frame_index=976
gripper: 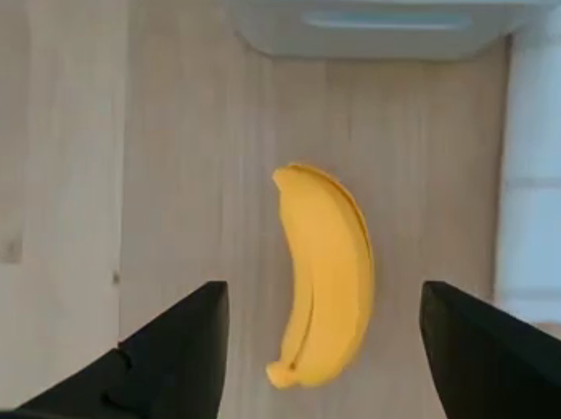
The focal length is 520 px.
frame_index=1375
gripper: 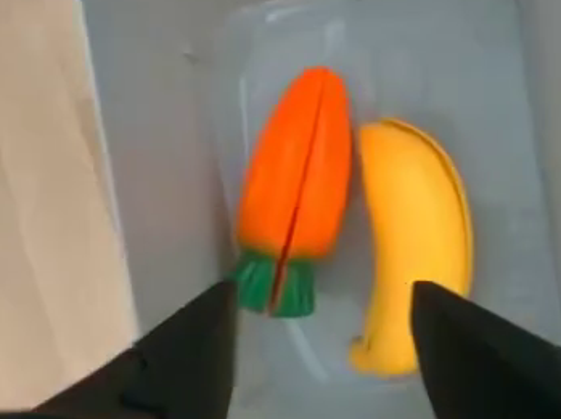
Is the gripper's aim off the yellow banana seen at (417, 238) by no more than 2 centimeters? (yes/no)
no

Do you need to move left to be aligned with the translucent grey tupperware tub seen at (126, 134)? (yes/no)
yes

